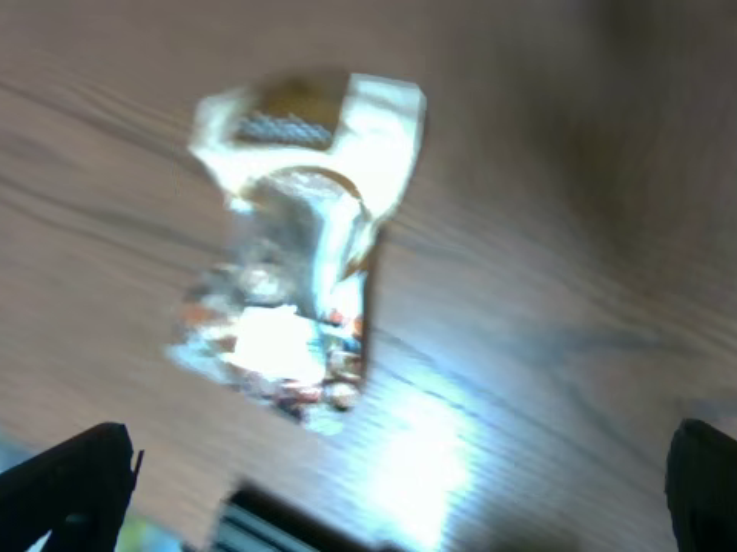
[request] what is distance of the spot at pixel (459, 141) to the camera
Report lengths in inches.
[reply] About 12 in.
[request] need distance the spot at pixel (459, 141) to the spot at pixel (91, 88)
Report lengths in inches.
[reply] 11 in or so.
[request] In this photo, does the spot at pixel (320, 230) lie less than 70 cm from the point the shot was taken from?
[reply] Yes
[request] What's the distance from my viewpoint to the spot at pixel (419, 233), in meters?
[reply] The depth is 0.32 m.
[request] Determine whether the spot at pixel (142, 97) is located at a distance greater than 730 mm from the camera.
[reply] No
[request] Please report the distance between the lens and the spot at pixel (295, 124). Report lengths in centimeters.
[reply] About 30 cm.
